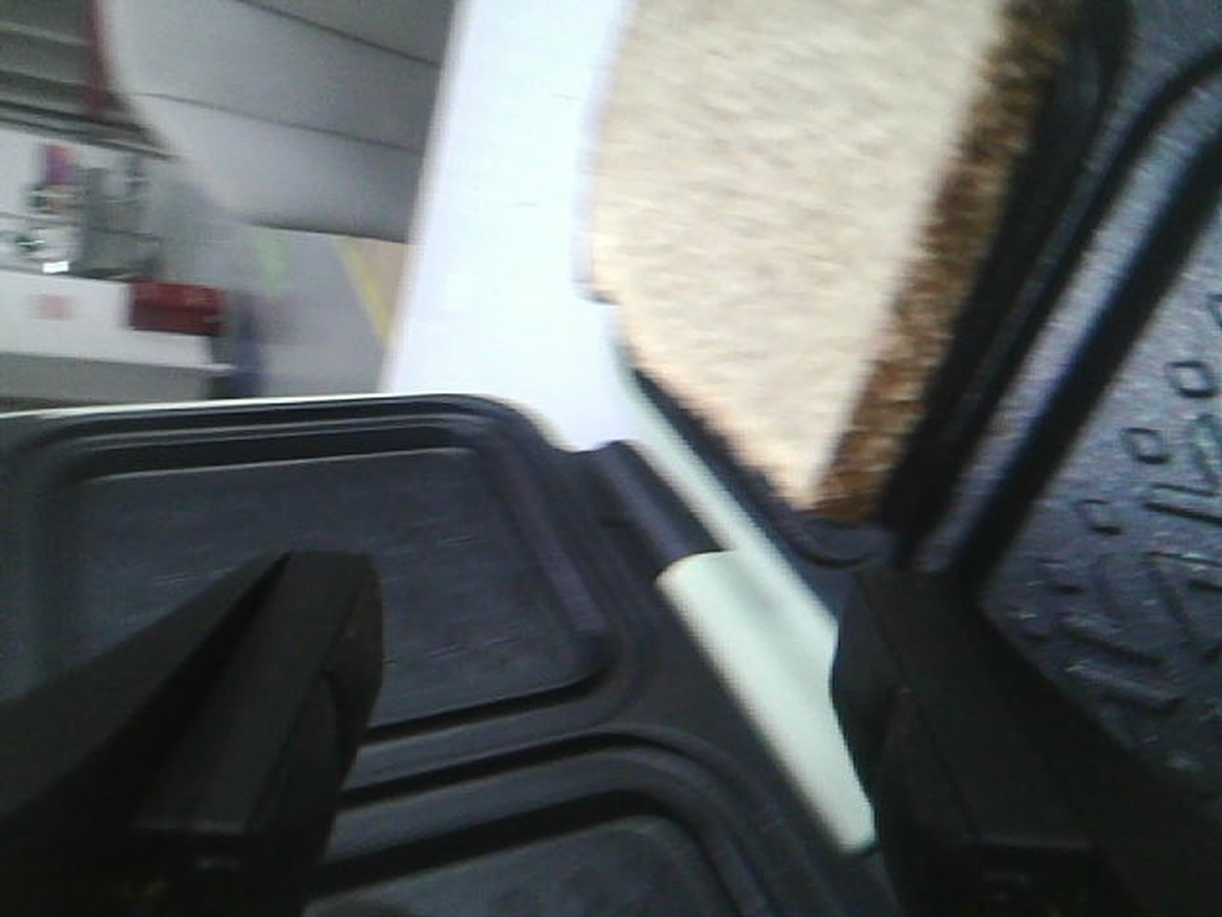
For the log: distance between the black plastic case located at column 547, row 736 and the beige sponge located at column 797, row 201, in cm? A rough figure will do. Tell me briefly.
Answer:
Just about 13 centimetres.
